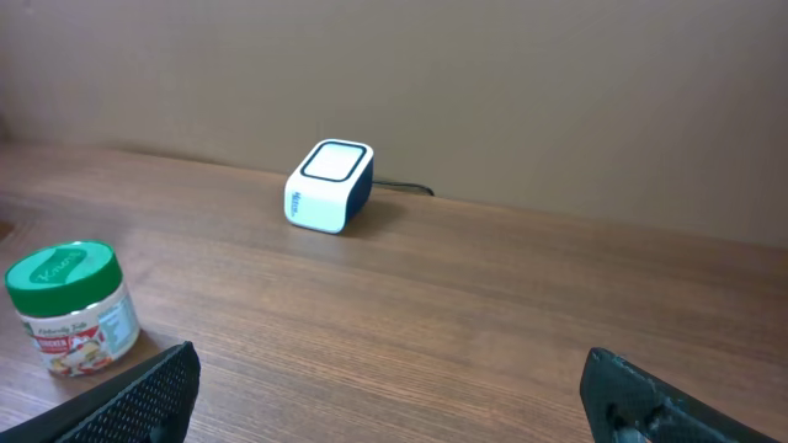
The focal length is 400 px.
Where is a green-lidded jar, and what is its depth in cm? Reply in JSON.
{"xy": [64, 282], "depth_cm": 27.0}
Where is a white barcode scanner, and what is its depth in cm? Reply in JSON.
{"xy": [329, 183], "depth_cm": 50.1}
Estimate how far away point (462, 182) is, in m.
0.614
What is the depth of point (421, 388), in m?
0.305
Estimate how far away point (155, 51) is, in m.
0.654
